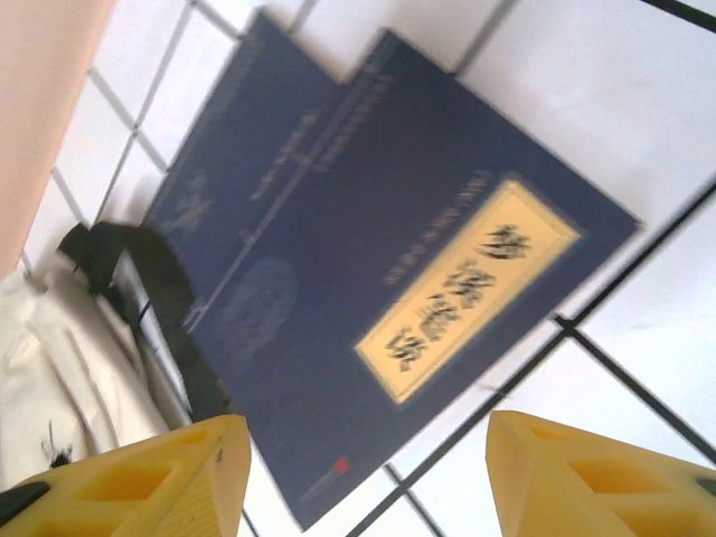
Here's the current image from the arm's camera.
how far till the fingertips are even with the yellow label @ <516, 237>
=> approximately 2.9 in
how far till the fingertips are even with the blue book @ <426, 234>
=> approximately 3.6 in
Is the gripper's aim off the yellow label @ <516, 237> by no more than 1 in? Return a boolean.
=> false
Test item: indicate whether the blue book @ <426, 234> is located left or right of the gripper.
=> right
